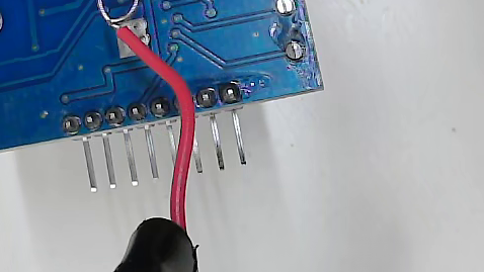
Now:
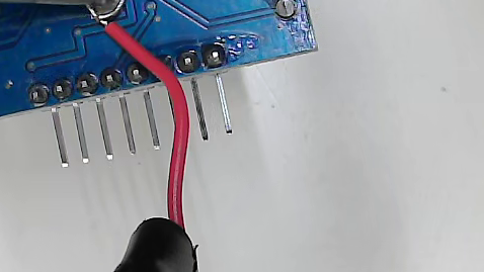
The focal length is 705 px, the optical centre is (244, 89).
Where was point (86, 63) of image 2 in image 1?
[114, 97]
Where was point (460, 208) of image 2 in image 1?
[468, 243]
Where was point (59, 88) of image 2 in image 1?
[89, 119]
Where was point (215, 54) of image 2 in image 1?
[230, 91]
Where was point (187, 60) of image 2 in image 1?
[205, 96]
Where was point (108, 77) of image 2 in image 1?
[134, 110]
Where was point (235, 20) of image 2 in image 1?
[249, 61]
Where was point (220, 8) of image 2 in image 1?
[235, 50]
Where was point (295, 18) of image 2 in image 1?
[303, 60]
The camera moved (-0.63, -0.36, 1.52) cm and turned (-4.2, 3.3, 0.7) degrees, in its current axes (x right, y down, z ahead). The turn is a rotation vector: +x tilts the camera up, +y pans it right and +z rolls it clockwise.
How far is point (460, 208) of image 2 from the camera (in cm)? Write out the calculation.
Match in image 1: (468, 243)
Lens distortion: too large to triangulate
Depth ≈ 21.8 cm
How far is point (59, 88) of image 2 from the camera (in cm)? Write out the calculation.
Match in image 1: (89, 119)
Lens distortion: too large to triangulate
Depth ≈ 13.5 cm
